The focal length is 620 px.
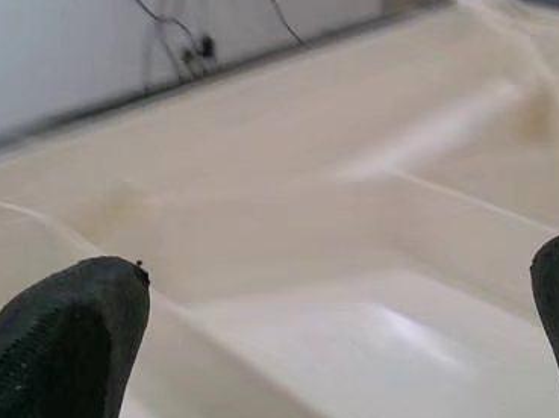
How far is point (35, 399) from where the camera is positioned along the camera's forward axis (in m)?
0.067

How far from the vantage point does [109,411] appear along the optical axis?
0.087m

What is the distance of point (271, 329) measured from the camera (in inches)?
7.29

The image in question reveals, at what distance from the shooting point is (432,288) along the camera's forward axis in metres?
0.214

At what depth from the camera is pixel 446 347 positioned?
0.625ft

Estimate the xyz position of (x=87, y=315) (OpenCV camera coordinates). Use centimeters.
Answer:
(-2.5, 1.4, 8.0)

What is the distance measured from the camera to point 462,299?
21.1cm

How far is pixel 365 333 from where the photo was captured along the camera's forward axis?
0.621 feet

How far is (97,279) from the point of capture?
0.088 meters

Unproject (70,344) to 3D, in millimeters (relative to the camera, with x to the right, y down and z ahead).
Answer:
(-25, 17, 75)

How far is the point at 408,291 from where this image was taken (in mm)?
211
